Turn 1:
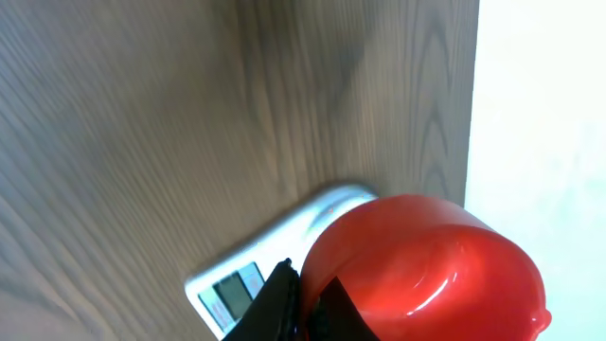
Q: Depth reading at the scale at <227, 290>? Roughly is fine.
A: Around 11 inches.
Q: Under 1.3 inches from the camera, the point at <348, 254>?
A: Nope.
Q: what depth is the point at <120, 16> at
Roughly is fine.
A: Around 7 inches.
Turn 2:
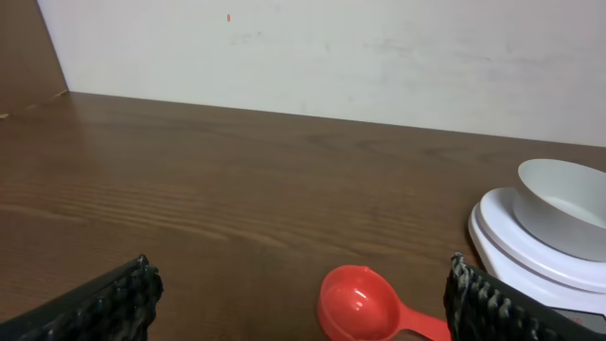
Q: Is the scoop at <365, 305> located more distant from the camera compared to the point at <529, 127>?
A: Nope.
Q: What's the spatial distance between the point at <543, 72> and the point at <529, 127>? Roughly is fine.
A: Around 4 inches.
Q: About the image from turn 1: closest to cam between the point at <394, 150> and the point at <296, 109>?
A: The point at <296, 109>.
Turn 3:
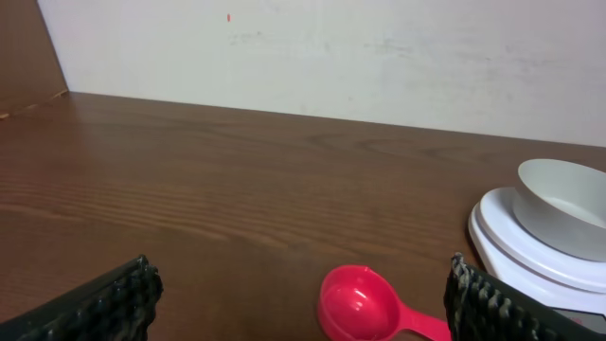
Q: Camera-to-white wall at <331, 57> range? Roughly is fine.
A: Around 21 inches.
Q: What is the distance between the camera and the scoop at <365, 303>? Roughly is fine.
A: Around 10 inches.
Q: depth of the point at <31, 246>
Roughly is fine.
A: Around 11 inches.
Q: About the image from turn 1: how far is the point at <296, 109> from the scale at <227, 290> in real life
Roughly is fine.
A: Around 7 inches.
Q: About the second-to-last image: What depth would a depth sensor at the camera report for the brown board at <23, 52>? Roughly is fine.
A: Around 20 inches.
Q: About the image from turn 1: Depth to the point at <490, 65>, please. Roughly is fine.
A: Around 16 inches.
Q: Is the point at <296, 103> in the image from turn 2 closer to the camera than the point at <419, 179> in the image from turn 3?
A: Nope.
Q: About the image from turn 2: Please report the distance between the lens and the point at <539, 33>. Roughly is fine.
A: Around 19 inches.
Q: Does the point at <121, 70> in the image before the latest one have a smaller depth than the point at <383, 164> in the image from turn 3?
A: Nope.
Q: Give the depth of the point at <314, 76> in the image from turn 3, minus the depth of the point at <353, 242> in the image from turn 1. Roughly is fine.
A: 19 inches.
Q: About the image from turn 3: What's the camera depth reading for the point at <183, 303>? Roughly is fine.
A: Around 10 inches.
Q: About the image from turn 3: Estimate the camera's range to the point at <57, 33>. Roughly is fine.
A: Around 21 inches.
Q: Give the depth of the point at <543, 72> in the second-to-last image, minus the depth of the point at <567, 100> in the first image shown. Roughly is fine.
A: 6 inches.
